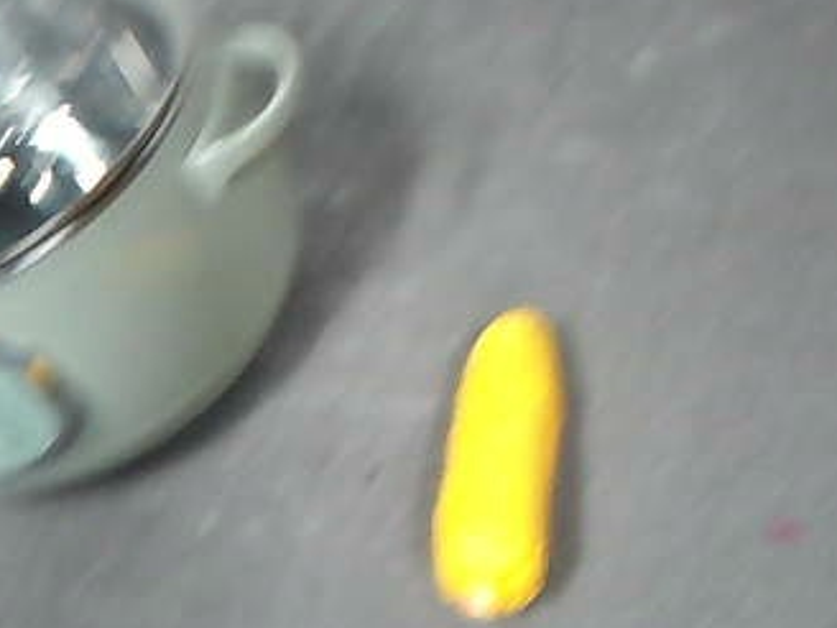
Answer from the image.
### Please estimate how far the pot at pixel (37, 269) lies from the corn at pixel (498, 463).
My estimate is 180 millimetres.

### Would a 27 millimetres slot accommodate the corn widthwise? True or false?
False.

